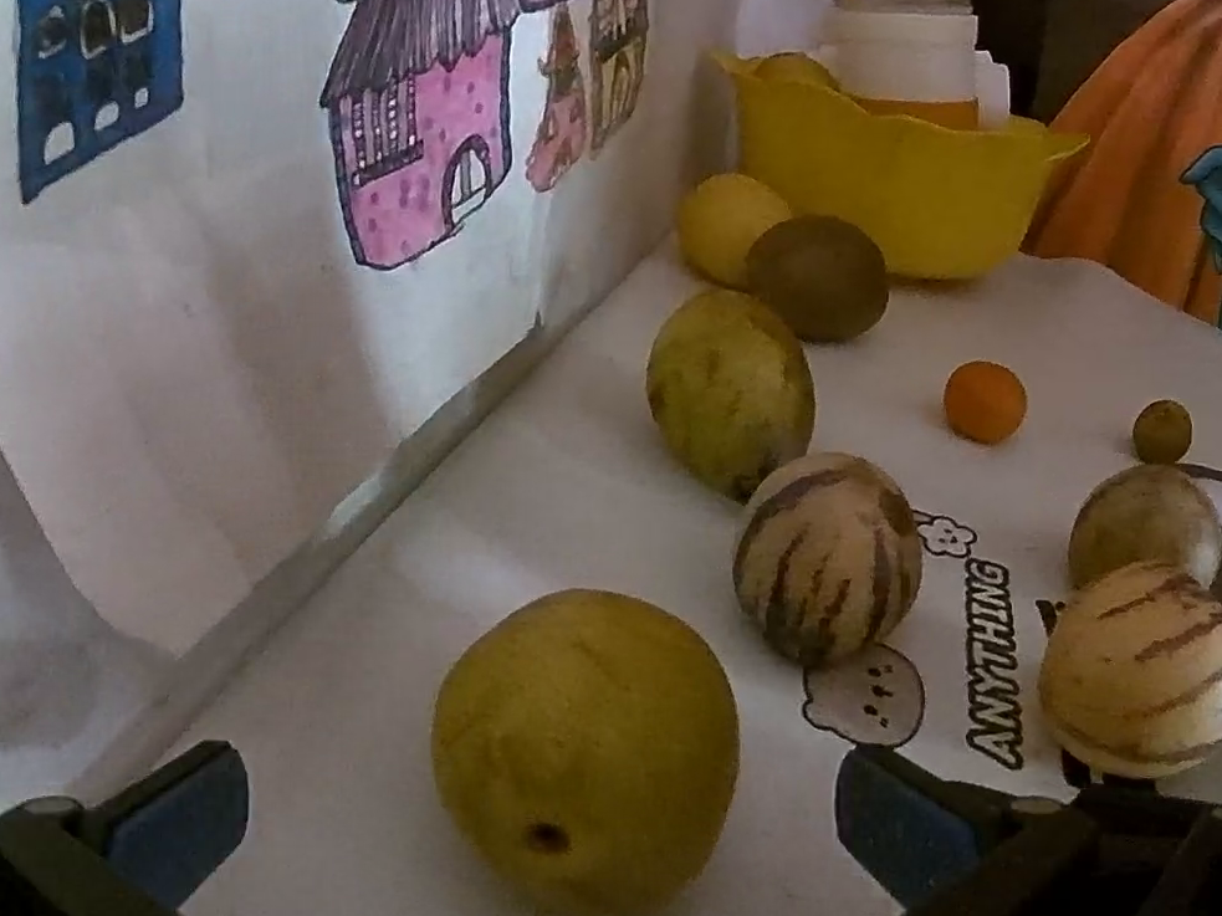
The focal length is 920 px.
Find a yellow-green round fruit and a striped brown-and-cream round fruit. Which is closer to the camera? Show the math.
Yellow-green round fruit: at (584, 740), depth ≈ 13.1 cm
Striped brown-and-cream round fruit: at (827, 559), depth ≈ 20.2 cm
Compare the depths: 13.1 < 20.2
Closer to the camera: yellow-green round fruit
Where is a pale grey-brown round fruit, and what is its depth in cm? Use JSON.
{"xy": [1151, 515], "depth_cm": 22.3}
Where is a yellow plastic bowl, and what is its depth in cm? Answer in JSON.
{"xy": [951, 201], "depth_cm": 40.6}
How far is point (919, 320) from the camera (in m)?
0.421
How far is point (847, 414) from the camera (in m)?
0.333
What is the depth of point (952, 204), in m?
0.406
